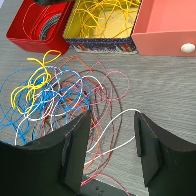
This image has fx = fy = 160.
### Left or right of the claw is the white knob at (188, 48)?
right

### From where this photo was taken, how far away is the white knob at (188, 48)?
about 25.7 cm

